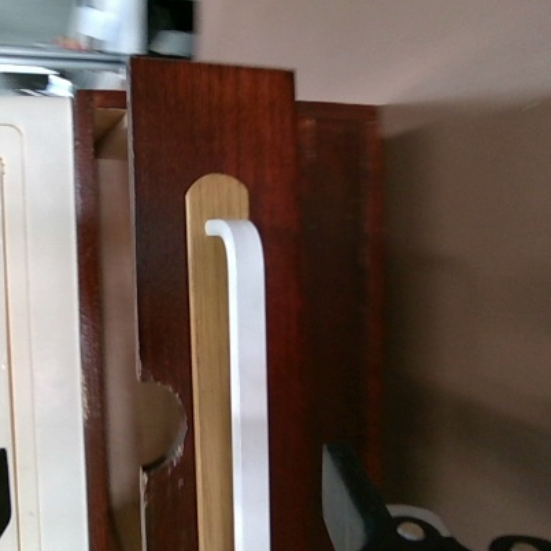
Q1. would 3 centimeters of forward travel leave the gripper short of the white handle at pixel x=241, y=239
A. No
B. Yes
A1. B

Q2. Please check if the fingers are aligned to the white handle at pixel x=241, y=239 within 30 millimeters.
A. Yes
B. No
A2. B

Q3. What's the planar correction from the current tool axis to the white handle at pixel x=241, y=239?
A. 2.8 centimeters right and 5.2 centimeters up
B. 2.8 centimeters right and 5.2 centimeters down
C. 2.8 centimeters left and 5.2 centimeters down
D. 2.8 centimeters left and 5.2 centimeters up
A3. A

